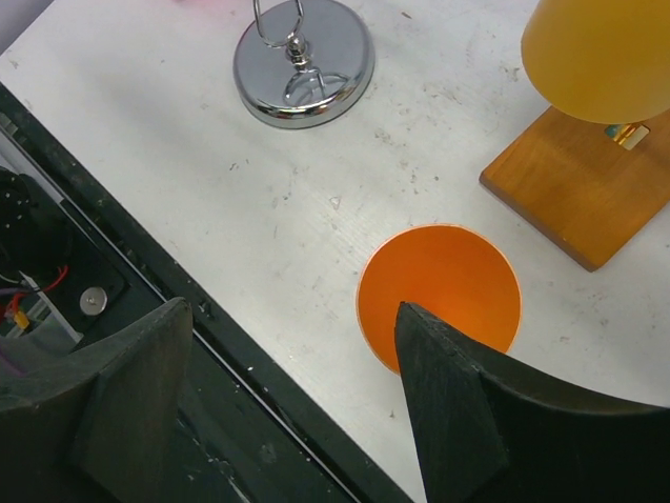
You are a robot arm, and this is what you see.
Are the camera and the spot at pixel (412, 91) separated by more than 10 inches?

yes

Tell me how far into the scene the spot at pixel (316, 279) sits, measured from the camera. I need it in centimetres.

42.1

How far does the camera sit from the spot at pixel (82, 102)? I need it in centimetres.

51.1

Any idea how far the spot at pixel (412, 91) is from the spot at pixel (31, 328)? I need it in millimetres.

454

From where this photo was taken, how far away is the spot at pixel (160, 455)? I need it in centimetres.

11.3

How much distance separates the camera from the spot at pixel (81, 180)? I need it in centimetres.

49.3

